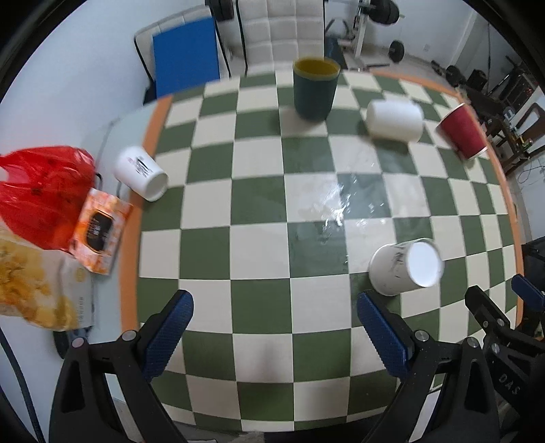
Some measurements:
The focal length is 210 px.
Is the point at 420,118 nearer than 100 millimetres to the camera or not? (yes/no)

No

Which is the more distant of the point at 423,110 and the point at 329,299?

The point at 423,110

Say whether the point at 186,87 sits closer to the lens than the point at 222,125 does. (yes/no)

No

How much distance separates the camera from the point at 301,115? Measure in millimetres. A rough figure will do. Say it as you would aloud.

Three hundred twenty-six millimetres

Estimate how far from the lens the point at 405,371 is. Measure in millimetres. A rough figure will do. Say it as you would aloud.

Fifty-four millimetres

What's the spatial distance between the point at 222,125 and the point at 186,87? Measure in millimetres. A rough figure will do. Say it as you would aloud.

Six hundred four millimetres

